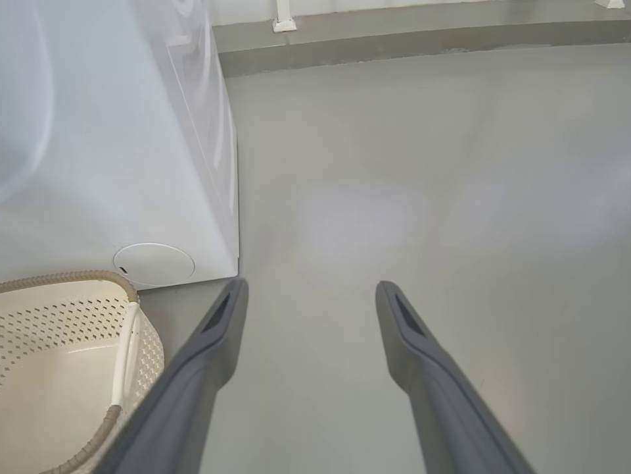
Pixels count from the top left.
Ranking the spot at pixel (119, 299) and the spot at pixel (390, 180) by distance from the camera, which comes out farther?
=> The spot at pixel (390, 180)
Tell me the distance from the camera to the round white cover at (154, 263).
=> 41.5 cm
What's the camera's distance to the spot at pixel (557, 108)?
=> 72.2 cm
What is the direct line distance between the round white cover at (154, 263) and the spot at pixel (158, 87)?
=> 24.3 cm
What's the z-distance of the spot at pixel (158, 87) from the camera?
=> 24.9 cm
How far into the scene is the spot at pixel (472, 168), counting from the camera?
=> 61.1 cm
